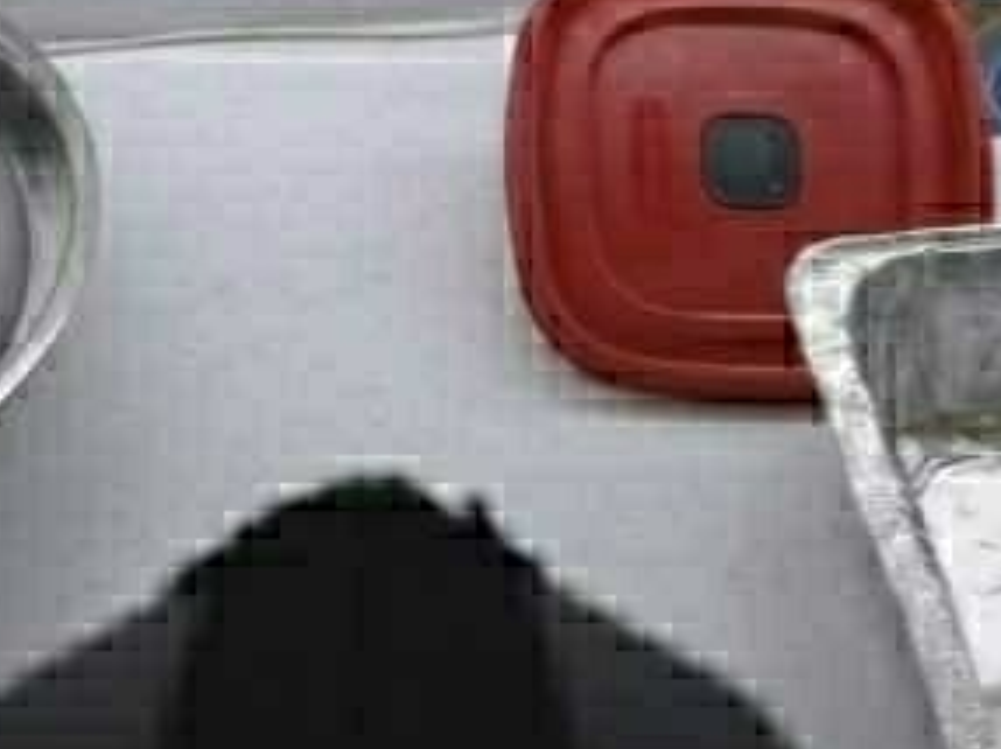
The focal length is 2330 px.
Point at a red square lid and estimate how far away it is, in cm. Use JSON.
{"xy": [729, 103], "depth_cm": 66.7}
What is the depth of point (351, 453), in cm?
62.8
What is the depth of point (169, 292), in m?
0.67
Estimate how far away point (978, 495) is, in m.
0.62
